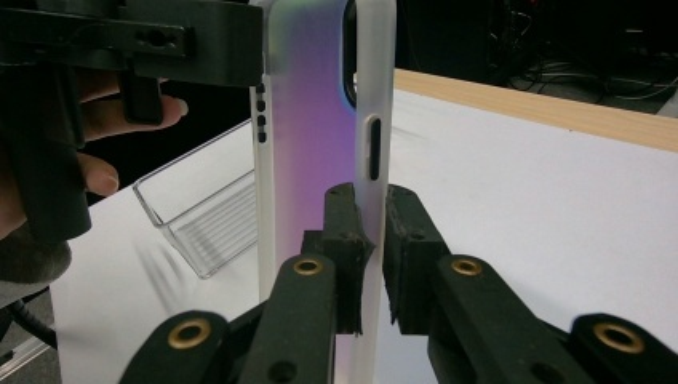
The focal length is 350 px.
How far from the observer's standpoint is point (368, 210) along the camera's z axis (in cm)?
8.9

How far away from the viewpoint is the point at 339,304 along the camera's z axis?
7.7 centimetres

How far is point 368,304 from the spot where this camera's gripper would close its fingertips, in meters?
0.03

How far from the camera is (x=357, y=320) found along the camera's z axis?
0.08m

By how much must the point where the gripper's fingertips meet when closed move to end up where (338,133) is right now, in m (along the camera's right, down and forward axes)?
(-0.009, -0.027, 0.008)

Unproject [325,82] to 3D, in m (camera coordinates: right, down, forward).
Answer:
(-0.004, -0.035, 0.111)

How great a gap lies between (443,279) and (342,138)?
0.07 metres

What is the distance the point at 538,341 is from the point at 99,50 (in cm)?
14.6

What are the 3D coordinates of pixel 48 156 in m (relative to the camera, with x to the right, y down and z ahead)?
(-0.127, -0.015, 0.151)

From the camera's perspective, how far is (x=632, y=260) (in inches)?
9.51

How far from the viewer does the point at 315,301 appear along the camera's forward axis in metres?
0.06

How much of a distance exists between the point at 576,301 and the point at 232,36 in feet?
0.84

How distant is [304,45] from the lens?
4.17 inches

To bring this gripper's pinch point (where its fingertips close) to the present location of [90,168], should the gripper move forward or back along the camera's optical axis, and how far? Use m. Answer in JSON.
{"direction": "forward", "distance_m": 0.048}

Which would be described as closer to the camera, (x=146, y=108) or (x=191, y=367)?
(x=191, y=367)

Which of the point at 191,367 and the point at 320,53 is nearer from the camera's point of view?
the point at 191,367

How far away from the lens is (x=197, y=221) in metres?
0.39

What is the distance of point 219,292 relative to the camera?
30.3cm

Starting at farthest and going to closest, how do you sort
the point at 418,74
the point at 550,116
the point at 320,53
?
the point at 418,74, the point at 550,116, the point at 320,53

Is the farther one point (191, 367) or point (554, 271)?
point (554, 271)

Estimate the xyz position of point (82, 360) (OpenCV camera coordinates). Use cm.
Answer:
(-20.8, 13.8, 28.0)

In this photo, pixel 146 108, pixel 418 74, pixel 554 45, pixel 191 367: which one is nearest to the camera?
pixel 191 367

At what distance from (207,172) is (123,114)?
30.6cm

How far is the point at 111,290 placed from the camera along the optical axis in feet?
1.10

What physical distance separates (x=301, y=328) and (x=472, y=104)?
49.1 cm

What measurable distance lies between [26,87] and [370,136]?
0.15 metres

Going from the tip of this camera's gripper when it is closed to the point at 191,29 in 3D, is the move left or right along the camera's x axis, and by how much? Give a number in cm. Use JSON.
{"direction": "left", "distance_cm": 5.9}
